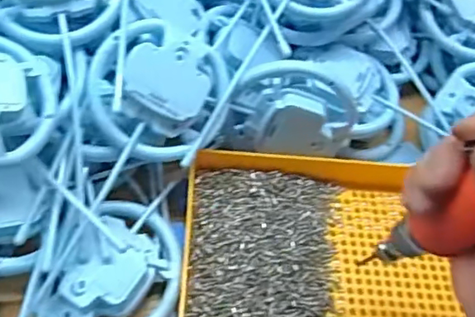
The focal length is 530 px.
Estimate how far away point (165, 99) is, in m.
0.374
